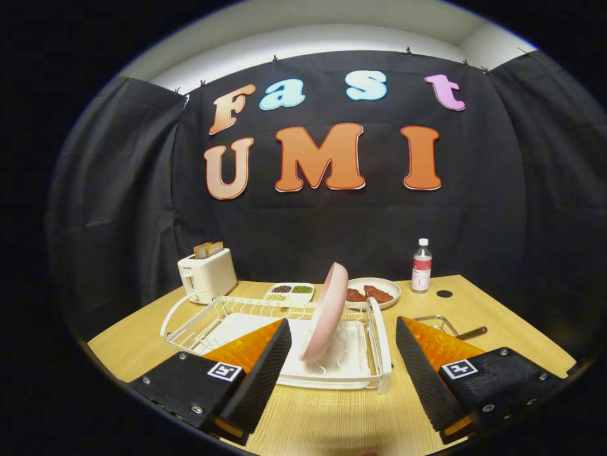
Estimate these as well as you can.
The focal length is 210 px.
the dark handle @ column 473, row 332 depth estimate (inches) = 10
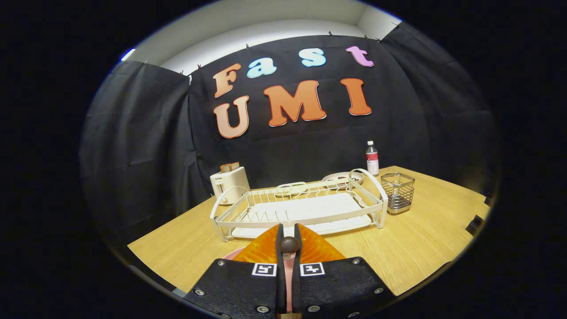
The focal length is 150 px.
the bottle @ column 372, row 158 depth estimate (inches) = 24
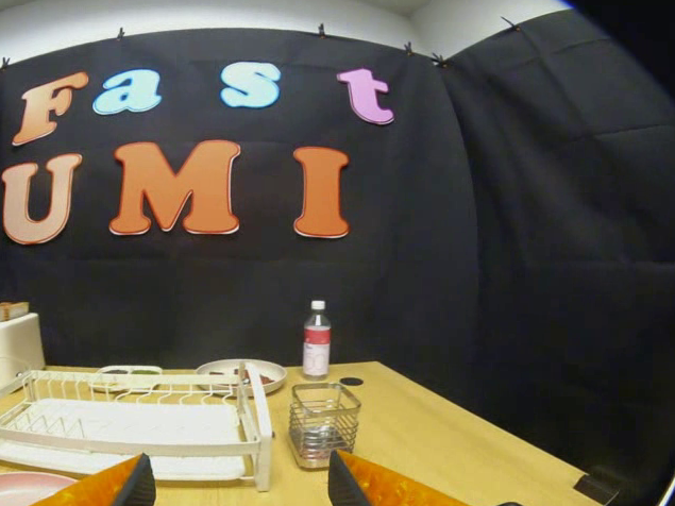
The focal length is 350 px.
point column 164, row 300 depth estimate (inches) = 31
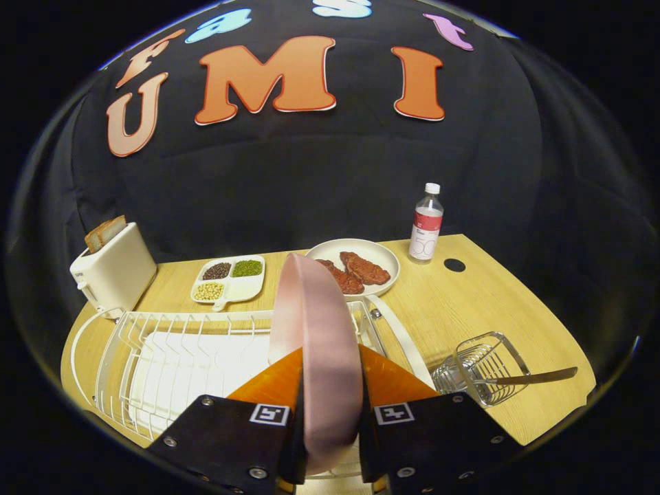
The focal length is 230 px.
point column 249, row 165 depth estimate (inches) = 19
